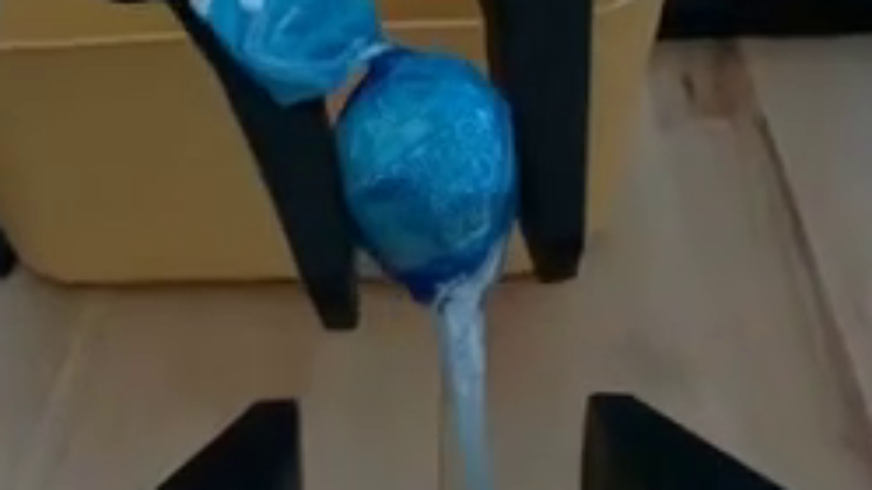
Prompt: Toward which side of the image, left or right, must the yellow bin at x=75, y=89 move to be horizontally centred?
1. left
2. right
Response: 2

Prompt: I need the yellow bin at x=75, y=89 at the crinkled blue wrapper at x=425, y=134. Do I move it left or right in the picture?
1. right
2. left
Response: 1

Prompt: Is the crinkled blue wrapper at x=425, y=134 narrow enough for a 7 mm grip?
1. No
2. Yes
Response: 1

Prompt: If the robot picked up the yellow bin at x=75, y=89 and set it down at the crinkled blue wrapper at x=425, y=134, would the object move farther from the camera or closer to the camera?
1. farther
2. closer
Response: 2

